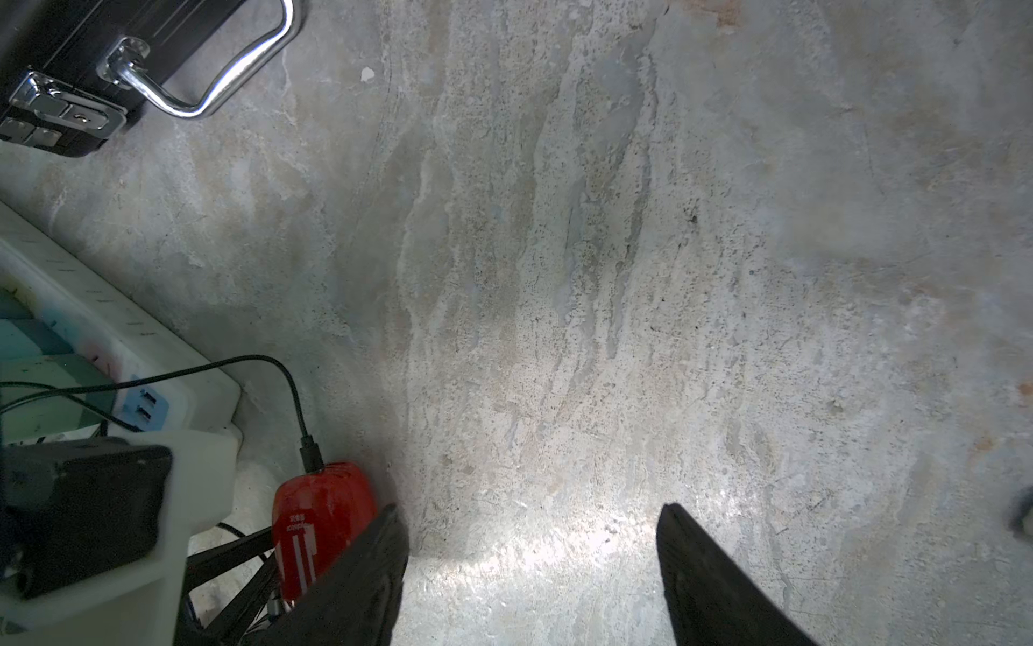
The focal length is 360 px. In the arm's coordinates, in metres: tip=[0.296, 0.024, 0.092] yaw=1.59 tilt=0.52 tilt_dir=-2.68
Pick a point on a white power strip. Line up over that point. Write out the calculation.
White power strip: pixel (111, 335)
Spot straight below the gripper: (570, 425)
Error right in the picture: about -0.275 m
Error up in the picture: about 0.039 m
Picture right, in the arm's axes = (cos(yaw), sin(yaw)) = (cos(1.59), sin(1.59)) = (-0.019, 1.000)
Picture up, in the arm's axes = (-sin(yaw), cos(yaw)) = (-1.000, -0.019)
Move = error right * picture right + error up * picture up = -0.275 * (-0.019, 1.000) + 0.039 * (-1.000, -0.019) = (-0.034, -0.276) m
Goal = tip + move = (0.296, 0.024) + (-0.034, -0.276) = (0.262, -0.252) m
Length of the move = sqrt((-0.034)^2 + (-0.276)^2) = 0.278 m
Lined up to begin with (within 0.02 m)? 0.278 >= 0.02, so no
